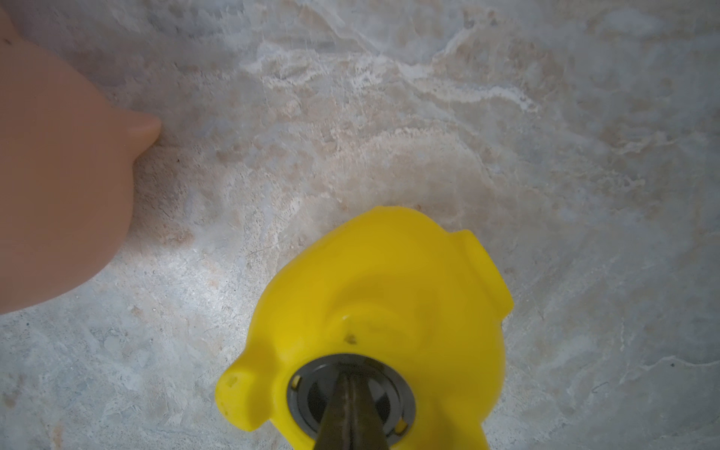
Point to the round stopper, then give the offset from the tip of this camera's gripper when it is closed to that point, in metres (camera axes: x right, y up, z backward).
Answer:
(307,397), offset (-0.016, -0.004, 0.002)

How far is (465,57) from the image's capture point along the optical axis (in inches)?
6.43

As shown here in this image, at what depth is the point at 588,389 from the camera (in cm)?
20.3

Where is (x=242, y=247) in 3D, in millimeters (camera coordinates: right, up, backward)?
(-74, -6, -177)

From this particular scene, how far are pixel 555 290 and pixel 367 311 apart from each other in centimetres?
18.4

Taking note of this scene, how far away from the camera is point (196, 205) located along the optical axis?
17.2cm

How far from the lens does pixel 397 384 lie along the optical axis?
0.089 m

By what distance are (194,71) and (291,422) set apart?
194 mm

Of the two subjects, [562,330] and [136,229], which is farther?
[562,330]

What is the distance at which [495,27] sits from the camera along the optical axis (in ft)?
0.528

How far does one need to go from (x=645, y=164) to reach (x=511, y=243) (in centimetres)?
10.5

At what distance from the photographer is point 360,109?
0.166m

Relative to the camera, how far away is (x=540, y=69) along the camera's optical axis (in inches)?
6.49

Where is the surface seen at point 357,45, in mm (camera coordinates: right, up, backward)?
(6, 114, -160)

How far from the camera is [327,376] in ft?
0.298

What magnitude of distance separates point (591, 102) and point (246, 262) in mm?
257
